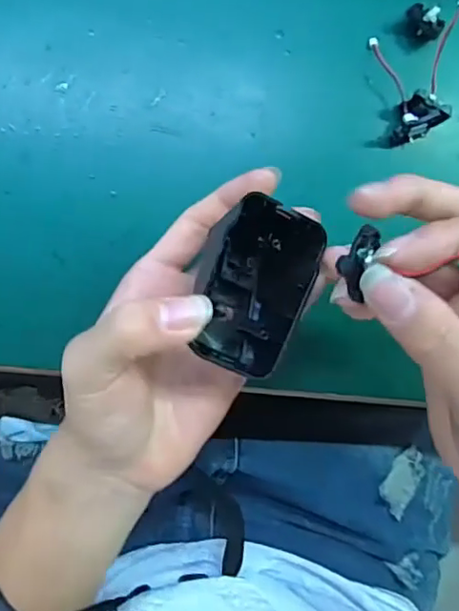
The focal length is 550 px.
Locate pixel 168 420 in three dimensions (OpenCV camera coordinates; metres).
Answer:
(-0.029, 0.050, 0.253)

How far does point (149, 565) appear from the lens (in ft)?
1.285

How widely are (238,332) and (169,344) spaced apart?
0.048 m

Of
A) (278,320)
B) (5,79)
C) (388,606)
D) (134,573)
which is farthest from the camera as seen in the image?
(388,606)

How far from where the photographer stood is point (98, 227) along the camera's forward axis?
299mm

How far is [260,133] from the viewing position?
311 millimetres

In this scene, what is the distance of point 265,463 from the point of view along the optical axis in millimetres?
423

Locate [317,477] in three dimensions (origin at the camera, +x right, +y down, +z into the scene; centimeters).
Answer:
(5.9, 12.0, 43.3)

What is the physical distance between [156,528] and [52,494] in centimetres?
16.5

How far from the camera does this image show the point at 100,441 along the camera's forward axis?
23.5 centimetres

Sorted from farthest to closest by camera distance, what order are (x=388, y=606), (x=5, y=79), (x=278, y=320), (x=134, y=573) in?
(x=388, y=606) > (x=134, y=573) > (x=5, y=79) > (x=278, y=320)

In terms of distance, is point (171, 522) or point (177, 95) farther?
point (171, 522)

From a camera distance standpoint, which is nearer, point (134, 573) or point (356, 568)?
point (134, 573)

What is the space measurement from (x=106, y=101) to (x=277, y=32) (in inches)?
4.30

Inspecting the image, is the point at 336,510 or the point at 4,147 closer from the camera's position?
the point at 4,147

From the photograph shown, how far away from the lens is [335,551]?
0.438 meters

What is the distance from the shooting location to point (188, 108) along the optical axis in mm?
302

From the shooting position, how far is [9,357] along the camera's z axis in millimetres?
307

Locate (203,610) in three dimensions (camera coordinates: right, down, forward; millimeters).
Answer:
(-19, 177, 355)

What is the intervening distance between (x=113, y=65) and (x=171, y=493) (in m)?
0.293

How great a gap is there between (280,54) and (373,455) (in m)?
0.283

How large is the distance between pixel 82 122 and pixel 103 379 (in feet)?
0.517

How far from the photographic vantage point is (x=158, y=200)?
0.979 feet
